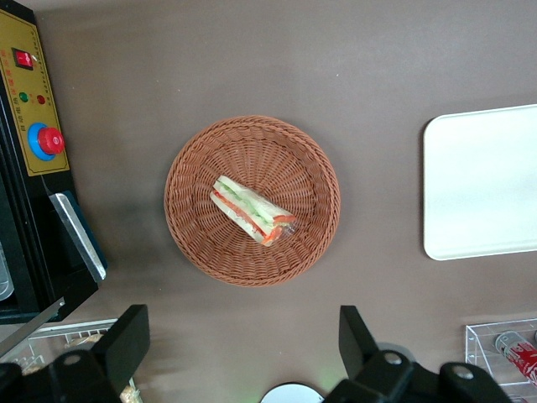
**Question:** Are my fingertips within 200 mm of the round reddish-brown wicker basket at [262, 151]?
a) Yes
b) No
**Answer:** b

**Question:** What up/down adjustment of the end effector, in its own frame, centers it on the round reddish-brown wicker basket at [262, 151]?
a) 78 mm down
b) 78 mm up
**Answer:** b

